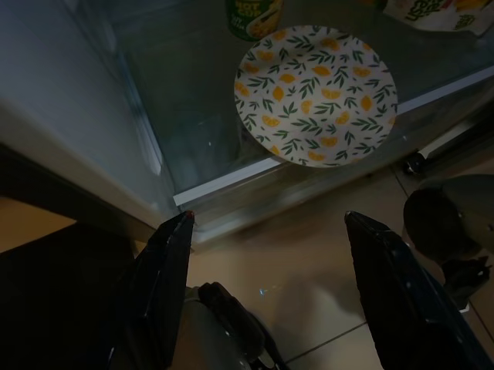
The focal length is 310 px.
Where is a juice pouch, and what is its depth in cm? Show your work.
Pixel: (252, 18)
Endpoints: (228, 20), (278, 20)
Size in pixels = 278 - 228 = 50 px
Real size ≈ 4.1 cm
Distance from the camera = focal length * real size / size in pixels = 310 * 4.1 / 50 = 25.4 cm
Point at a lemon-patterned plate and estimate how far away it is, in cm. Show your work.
Pixel: (316, 99)
Endpoints: (239, 67), (391, 125)
Size in pixels = sqrt((391 - 239)^2 + (125 - 67)^2) = 163 px
Real size ≈ 13.0 cm
Distance from the camera = focal length * real size / size in pixels = 310 * 13.0 / 163 = 24.7 cm
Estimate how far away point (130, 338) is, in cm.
6.3
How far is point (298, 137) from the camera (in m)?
0.240
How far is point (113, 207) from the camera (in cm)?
13.4
